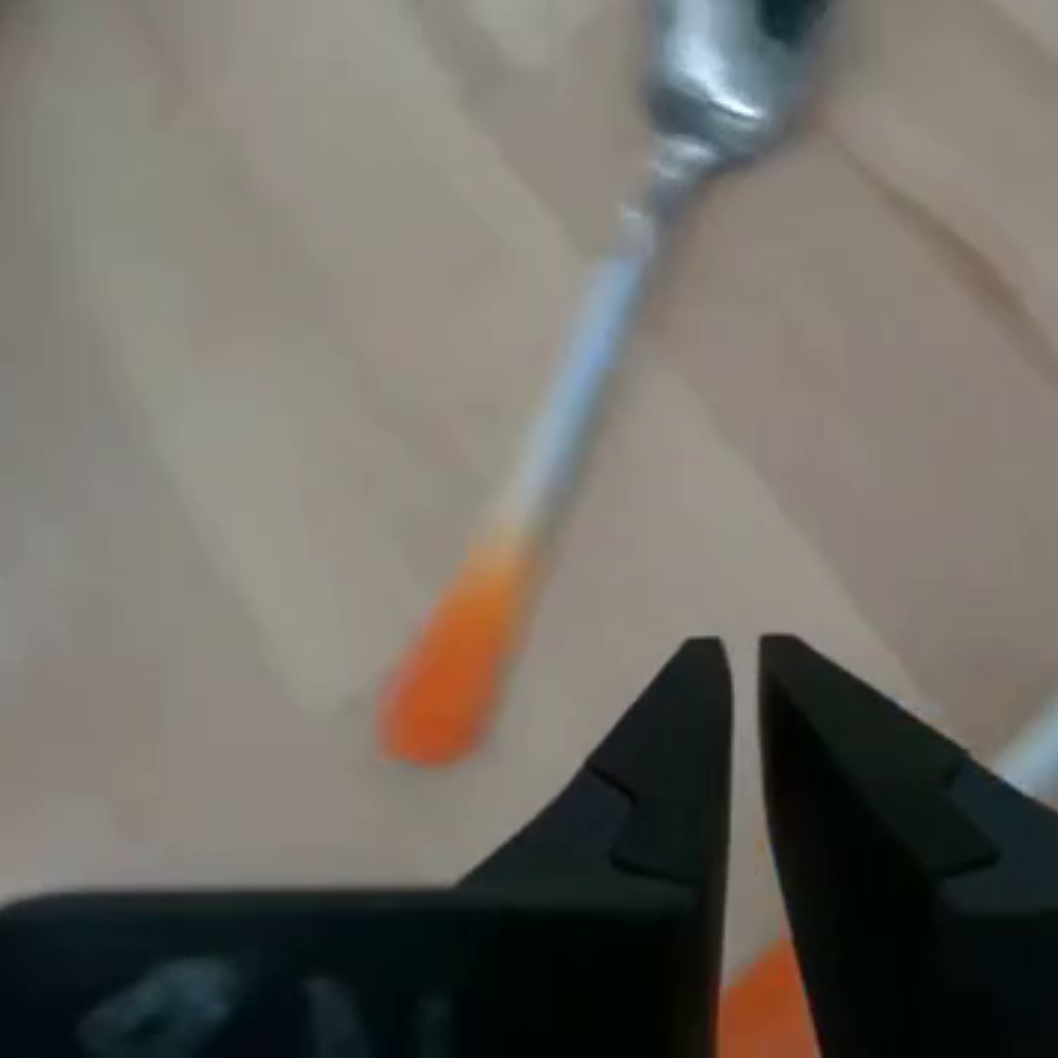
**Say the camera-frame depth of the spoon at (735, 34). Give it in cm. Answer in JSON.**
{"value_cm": 15.8}

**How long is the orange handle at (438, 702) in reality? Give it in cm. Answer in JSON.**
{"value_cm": 3.8}

